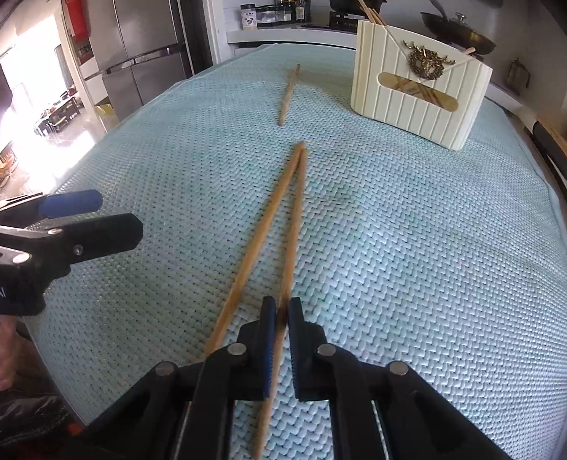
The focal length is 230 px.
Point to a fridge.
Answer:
[143,42]

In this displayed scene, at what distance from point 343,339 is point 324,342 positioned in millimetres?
38

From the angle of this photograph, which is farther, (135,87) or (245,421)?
(135,87)

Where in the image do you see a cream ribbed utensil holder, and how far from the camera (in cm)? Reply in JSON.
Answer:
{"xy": [416, 92], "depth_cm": 19.4}

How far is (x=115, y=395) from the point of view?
0.289ft

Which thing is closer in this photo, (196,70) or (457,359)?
(457,359)

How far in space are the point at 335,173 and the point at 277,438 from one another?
0.192 meters

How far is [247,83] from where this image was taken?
33.8 cm

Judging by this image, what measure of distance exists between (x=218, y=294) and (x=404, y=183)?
0.174 m

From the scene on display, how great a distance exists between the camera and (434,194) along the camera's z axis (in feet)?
0.580

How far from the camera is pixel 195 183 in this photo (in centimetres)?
19.2

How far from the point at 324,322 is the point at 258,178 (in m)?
0.126

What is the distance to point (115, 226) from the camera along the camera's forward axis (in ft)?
0.286

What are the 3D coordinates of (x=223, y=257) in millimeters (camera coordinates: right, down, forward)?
(-39, 18, 148)

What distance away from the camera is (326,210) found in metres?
0.166

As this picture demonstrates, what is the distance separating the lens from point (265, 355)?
0.075 meters

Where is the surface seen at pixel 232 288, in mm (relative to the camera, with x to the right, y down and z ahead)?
(-30, 34, 132)

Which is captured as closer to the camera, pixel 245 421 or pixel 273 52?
pixel 245 421

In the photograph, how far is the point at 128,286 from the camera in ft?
0.443
